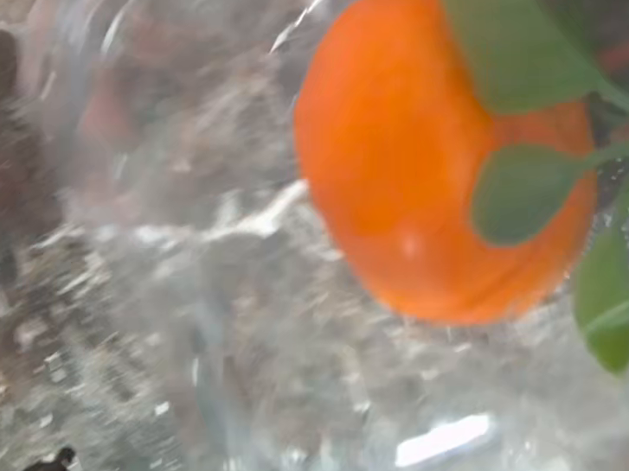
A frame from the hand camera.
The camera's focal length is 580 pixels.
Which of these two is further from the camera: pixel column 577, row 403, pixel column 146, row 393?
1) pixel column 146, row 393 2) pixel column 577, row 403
1)
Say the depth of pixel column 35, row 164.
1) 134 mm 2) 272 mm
2)
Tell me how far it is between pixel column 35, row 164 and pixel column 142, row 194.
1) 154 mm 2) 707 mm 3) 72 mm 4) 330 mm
3)
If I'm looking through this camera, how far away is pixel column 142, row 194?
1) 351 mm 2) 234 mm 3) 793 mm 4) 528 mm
2)
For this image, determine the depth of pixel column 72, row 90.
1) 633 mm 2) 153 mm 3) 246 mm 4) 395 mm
3)
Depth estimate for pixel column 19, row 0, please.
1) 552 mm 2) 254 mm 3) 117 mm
2)
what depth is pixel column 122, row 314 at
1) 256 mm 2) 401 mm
1)
